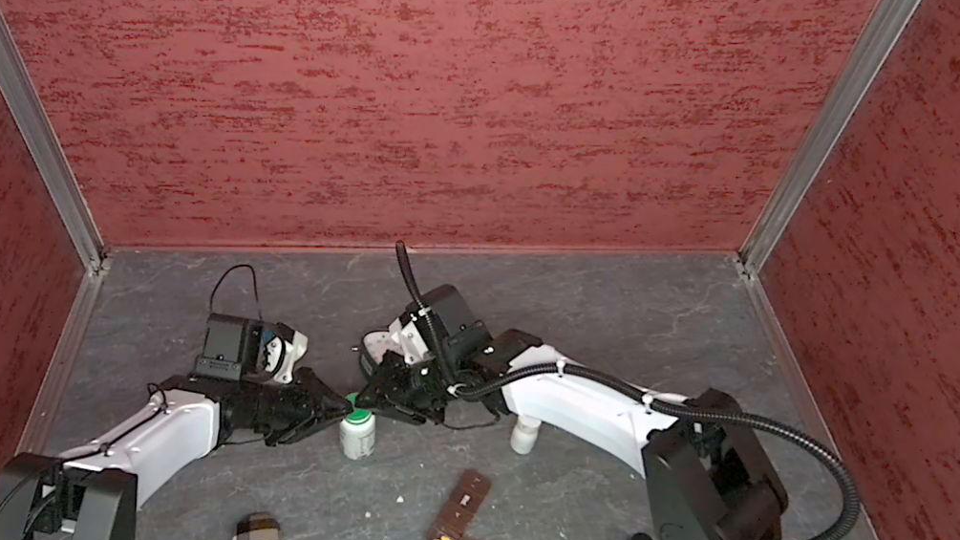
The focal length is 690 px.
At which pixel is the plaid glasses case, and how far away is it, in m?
(259, 538), 0.879 m
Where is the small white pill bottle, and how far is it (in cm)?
(523, 434), 95.9 cm
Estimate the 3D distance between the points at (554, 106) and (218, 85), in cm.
49.7
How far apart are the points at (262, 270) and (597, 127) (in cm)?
60.6
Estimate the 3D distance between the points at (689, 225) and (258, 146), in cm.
75.7
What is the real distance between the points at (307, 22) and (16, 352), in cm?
64.9
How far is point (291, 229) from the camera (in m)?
1.247
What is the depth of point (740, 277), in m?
1.224
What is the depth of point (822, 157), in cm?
107.7
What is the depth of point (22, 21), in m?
0.951
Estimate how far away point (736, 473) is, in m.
0.558
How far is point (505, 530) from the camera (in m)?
0.917
